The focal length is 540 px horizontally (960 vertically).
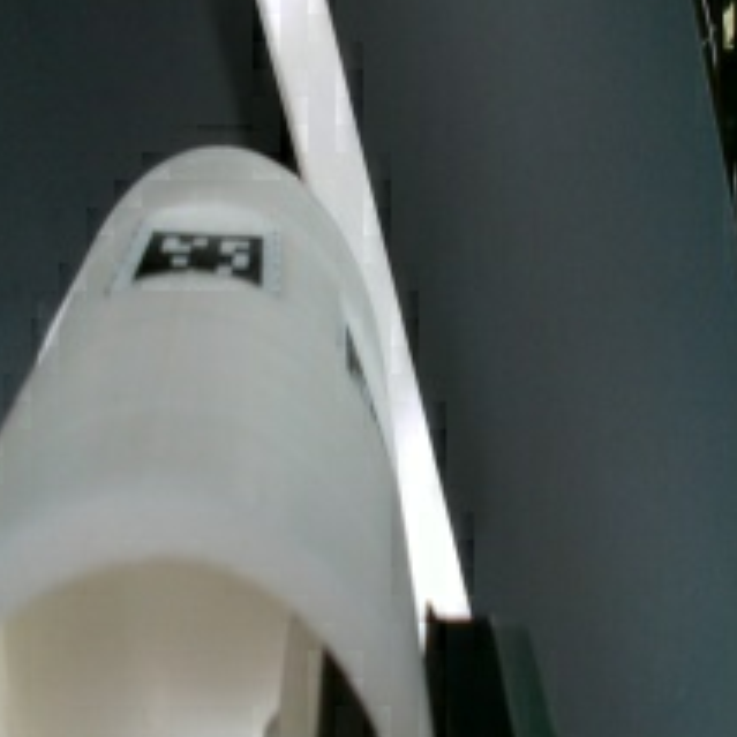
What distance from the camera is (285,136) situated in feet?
0.729

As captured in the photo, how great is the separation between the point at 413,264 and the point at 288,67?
0.235 feet

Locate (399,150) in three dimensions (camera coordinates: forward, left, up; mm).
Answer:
(230, -13, 52)

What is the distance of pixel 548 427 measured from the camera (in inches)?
9.65

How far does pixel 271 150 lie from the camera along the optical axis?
222 millimetres

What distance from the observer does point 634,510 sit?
0.830 feet

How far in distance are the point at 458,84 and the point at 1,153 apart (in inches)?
7.10

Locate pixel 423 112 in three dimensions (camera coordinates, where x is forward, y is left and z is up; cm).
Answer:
(23.1, -2.3, 6.1)

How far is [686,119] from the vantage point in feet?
0.818

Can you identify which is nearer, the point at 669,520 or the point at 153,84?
the point at 153,84

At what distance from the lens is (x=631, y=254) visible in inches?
9.76

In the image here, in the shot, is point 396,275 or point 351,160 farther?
point 396,275

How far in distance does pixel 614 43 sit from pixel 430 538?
0.149 meters

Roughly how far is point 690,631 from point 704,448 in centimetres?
4.9

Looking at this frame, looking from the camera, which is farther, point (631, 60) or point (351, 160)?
point (631, 60)

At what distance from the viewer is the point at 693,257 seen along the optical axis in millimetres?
253

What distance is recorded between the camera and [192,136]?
0.217 m
